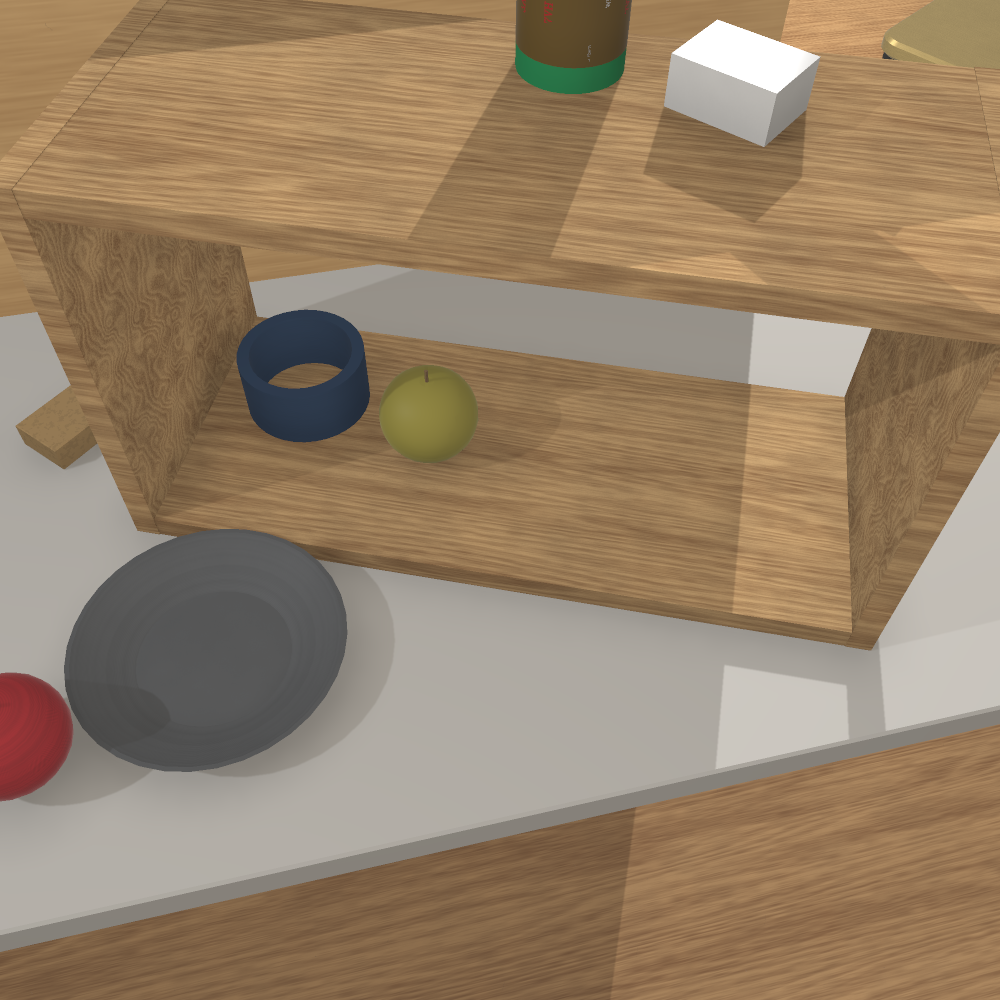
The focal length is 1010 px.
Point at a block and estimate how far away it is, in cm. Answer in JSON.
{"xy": [740, 82], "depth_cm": 51.3}
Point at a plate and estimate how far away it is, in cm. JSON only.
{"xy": [205, 650], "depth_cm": 66.1}
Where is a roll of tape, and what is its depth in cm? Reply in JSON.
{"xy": [300, 347], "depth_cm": 79.5}
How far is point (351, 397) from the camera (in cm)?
74.7
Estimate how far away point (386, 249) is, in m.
0.484
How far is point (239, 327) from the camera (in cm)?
81.1
